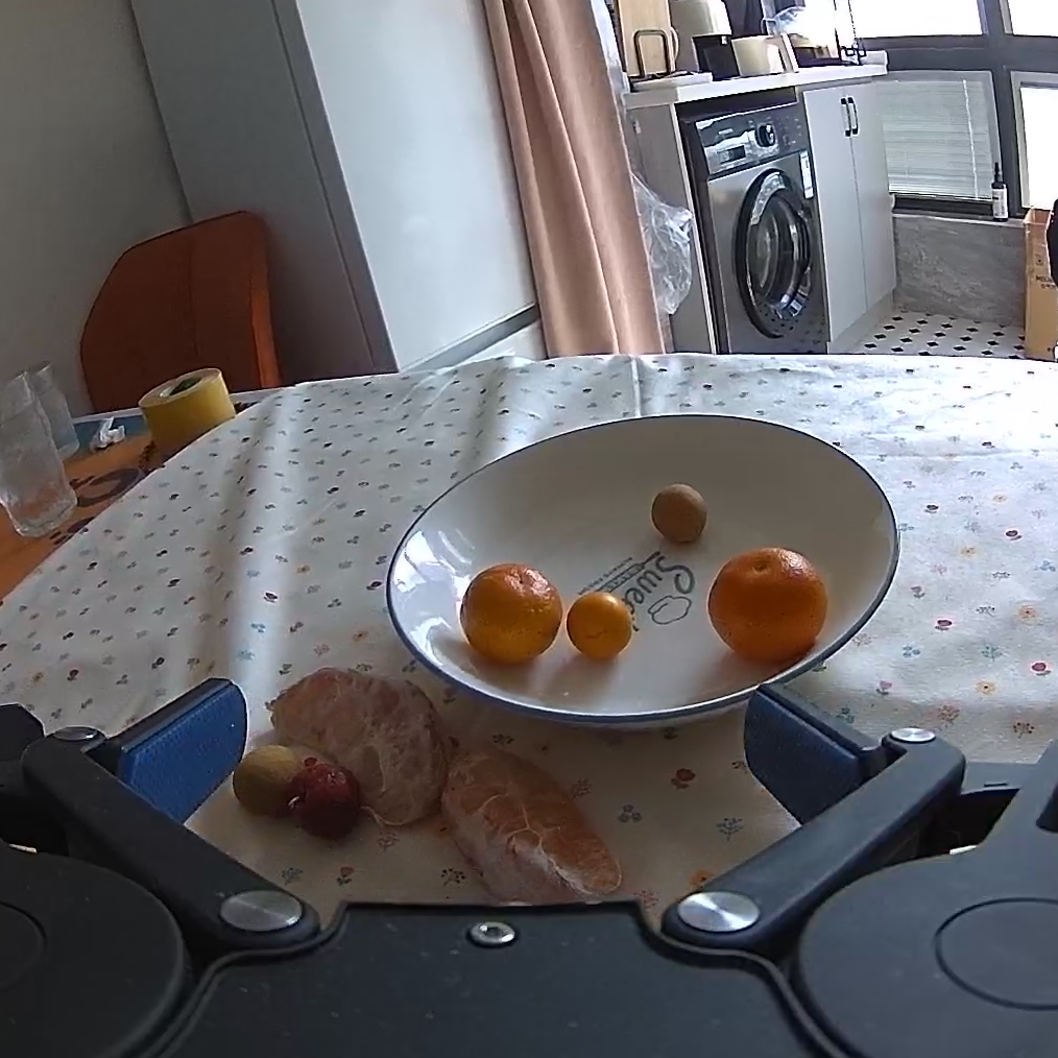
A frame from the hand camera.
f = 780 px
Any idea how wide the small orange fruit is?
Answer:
approx. 0.026 metres
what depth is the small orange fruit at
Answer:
approx. 0.287 metres
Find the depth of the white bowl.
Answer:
approx. 0.306 metres
